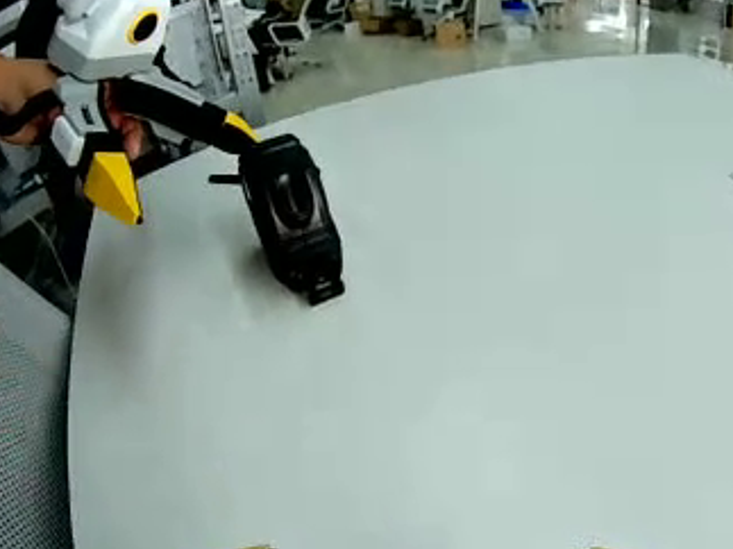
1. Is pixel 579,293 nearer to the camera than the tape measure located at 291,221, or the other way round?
pixel 579,293
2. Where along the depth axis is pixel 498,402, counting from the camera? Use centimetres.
21.1 centimetres
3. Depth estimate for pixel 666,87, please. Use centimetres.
53.7 centimetres
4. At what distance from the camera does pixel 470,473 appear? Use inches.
7.3 inches
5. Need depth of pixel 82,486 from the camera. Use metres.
0.212 metres
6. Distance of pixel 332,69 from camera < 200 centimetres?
no
